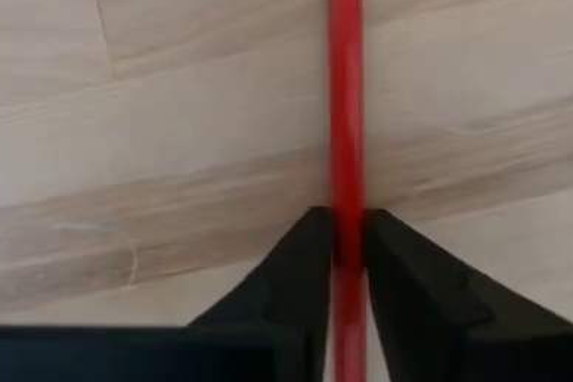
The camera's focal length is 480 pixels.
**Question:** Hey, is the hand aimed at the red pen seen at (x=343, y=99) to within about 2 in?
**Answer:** yes

